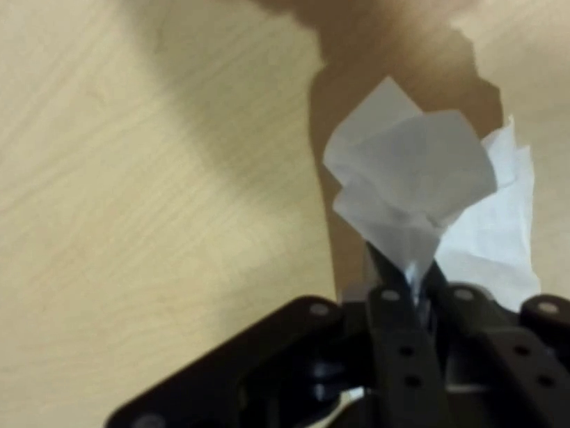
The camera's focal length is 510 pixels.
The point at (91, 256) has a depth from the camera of 0.425 m.
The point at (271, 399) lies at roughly 0.114 m from the camera.
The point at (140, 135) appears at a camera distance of 0.361 m.
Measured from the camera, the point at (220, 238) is 0.363 m away.
